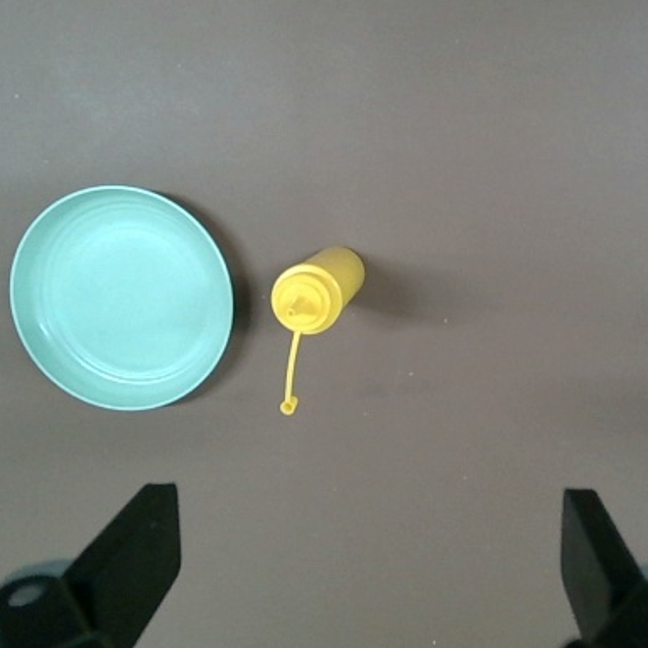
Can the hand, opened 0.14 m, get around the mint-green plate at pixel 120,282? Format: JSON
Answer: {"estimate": false}
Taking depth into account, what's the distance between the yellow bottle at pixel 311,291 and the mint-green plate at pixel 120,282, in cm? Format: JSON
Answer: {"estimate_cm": 24.8}
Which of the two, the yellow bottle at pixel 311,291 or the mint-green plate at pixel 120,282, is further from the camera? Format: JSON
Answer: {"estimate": "mint-green plate"}
